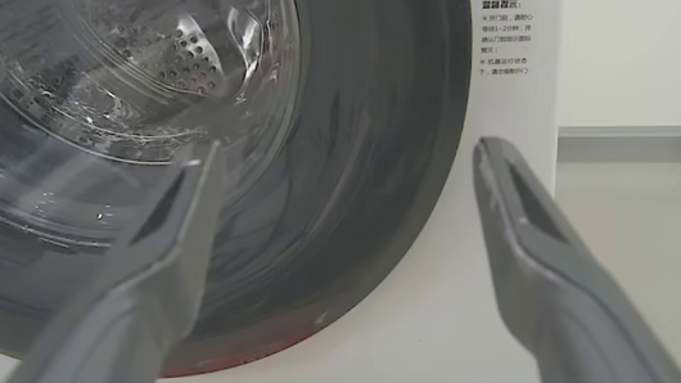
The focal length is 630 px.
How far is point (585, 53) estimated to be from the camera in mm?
960

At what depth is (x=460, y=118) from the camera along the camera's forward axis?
1.200 feet

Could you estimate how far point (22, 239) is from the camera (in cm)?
46.1

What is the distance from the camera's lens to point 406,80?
1.174 feet

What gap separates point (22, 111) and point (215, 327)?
0.206 m

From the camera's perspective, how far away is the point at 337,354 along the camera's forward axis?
500 millimetres

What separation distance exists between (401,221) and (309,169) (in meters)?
0.068

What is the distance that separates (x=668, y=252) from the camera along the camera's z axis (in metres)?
0.900

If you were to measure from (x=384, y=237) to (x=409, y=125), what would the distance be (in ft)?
0.260

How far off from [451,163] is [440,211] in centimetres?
5.4

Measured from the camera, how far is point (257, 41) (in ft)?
1.309

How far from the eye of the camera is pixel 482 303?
470 millimetres

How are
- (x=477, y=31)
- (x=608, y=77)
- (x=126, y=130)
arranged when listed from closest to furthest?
(x=477, y=31) → (x=126, y=130) → (x=608, y=77)

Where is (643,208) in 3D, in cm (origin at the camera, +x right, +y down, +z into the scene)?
(48.5, 2.9, 99.5)

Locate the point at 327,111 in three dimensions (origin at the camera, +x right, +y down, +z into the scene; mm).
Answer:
(-8, -49, 385)

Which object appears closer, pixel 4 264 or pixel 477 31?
pixel 477 31

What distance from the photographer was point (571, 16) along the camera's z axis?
934mm

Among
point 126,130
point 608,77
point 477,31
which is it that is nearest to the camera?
point 477,31

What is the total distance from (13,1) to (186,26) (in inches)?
4.63

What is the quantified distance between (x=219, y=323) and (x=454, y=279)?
0.550 feet

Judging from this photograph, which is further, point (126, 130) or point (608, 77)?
point (608, 77)

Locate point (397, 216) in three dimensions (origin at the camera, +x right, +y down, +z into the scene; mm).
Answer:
(36, 16, 401)
